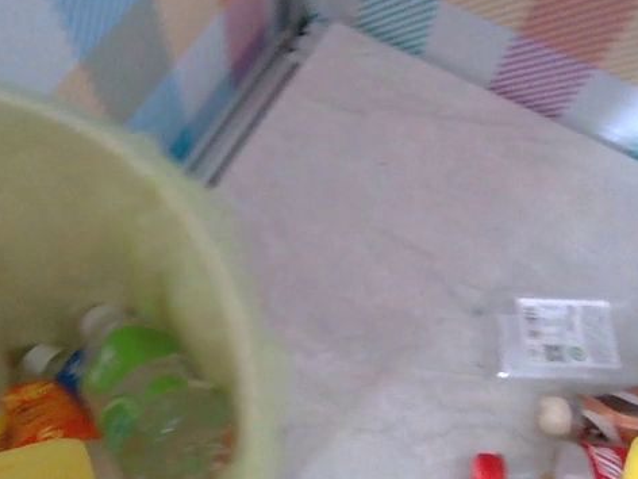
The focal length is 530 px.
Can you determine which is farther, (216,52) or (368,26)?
(368,26)

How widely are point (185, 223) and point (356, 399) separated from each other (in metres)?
0.312

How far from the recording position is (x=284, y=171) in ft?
1.799

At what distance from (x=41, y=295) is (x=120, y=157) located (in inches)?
7.58

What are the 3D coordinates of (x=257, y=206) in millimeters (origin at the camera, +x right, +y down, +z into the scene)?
(-60, -32, 529)

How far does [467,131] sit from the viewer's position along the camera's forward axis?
23.04 inches

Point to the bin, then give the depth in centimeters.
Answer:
[52,198], 25.4 centimeters

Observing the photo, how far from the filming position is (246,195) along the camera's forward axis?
53.4 cm

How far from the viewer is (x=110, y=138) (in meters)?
0.199

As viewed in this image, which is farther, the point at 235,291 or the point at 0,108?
the point at 0,108

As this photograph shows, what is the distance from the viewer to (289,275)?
0.500 meters

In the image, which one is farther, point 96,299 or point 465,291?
point 465,291

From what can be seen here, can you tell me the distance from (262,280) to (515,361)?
0.768 ft

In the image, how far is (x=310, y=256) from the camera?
1.672 feet

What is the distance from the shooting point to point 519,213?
0.545 metres

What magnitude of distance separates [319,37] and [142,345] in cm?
44.8

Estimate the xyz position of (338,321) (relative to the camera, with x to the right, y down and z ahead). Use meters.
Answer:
(0.018, 0.075, 0.484)

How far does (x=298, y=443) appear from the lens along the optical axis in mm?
437
